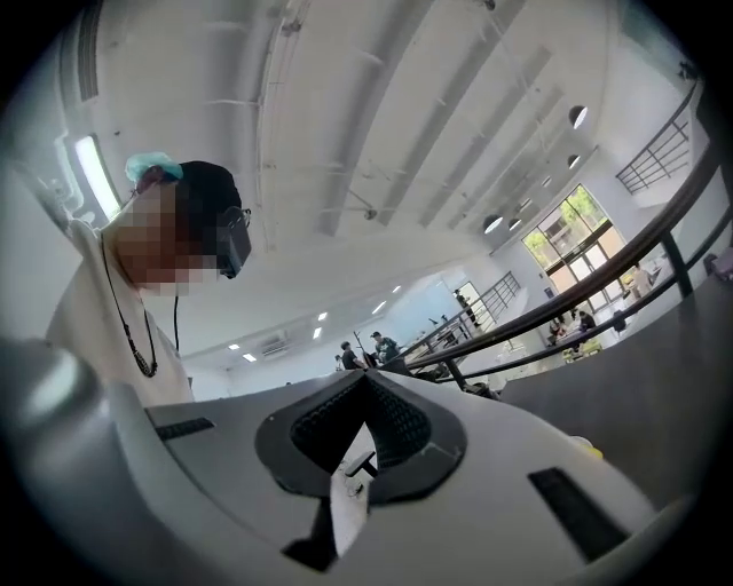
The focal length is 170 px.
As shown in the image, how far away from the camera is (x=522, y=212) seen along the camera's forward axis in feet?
13.036

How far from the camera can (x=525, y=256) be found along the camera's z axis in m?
4.689

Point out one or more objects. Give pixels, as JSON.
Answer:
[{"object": "black railing", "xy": [641, 258]}]

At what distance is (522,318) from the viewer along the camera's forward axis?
0.630m

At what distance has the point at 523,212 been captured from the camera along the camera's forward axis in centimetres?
397.9

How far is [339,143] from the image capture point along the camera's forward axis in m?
1.736
